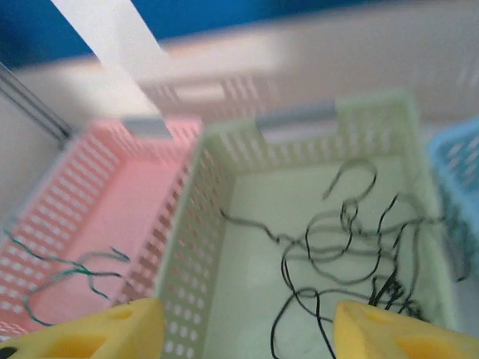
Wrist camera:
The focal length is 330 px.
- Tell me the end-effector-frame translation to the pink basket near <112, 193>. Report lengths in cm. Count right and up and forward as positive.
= -20.3, -14.0, 36.6
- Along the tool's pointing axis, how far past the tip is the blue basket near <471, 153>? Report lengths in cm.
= 16.8
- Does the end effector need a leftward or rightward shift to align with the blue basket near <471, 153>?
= right
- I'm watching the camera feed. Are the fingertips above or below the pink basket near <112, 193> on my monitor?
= below
